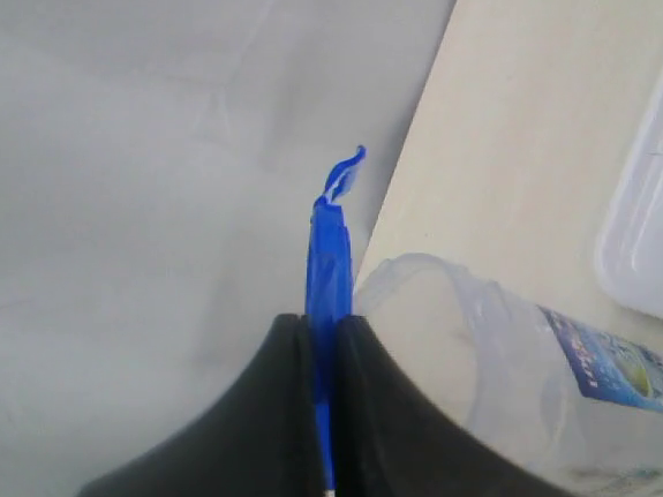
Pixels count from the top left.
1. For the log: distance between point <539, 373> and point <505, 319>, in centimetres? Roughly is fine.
approximately 2 centimetres
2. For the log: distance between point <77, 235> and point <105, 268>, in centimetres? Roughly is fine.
approximately 3 centimetres
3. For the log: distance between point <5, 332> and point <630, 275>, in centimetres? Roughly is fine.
approximately 40 centimetres
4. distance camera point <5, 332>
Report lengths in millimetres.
approximately 404 millimetres
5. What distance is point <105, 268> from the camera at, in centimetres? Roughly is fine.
approximately 43 centimetres
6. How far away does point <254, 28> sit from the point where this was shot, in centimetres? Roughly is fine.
approximately 45 centimetres
